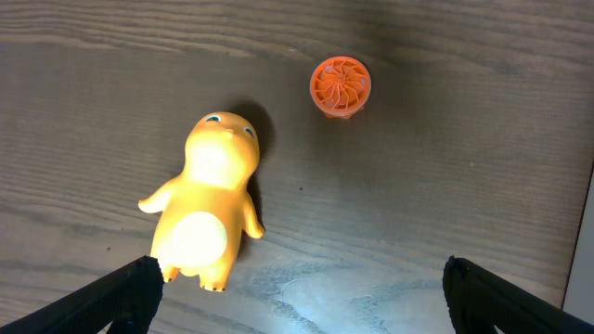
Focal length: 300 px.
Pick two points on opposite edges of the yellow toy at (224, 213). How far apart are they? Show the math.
Real span ≈ 8.8 cm
Edge pixels: (173, 178), (259, 237)
Apparent span = √((259 - 173)² + (237 - 178)²) = 104 px
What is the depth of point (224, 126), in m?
0.226
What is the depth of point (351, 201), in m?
0.267
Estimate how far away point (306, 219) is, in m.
0.271
